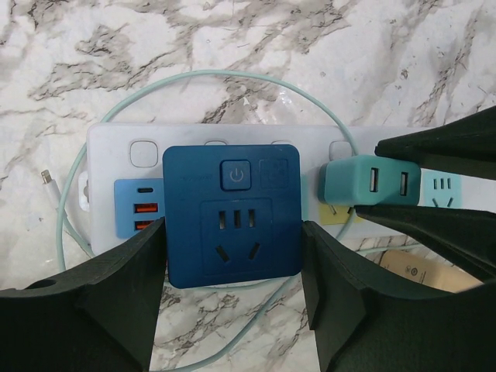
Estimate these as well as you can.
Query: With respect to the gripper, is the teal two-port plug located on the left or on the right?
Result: right
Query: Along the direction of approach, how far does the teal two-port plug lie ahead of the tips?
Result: roughly 2.1 centimetres
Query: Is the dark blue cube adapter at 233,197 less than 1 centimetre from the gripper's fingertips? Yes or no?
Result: no
